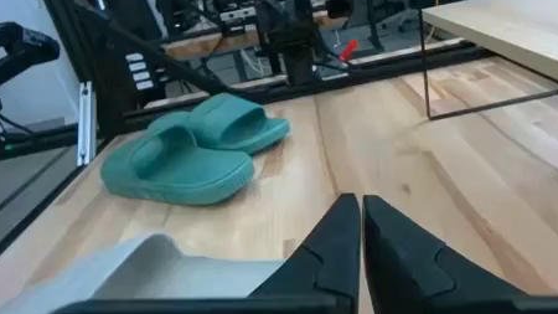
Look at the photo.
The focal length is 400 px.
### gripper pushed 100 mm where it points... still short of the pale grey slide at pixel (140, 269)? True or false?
True

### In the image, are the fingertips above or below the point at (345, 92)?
Below

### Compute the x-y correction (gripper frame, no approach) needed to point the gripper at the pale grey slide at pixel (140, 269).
Left: 0.157 m / down: 0.147 m

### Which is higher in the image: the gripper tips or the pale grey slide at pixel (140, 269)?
The gripper tips

